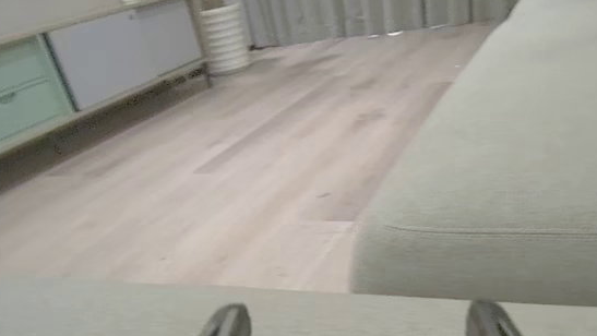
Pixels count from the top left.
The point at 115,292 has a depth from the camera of 18 inches.
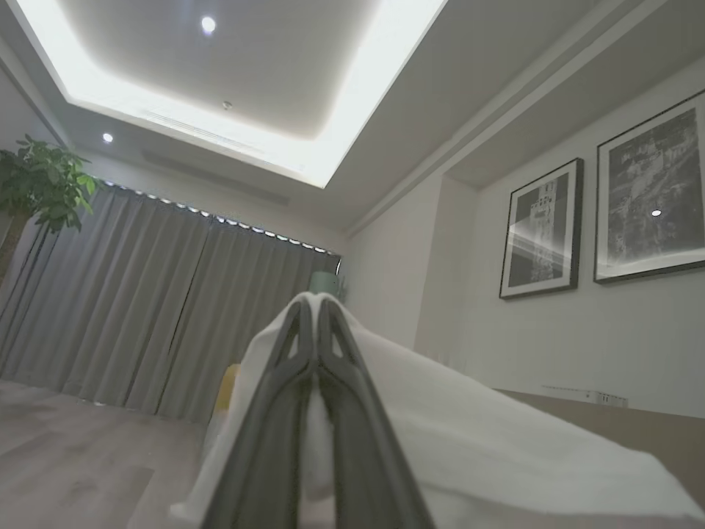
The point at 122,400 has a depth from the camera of 119 inches.
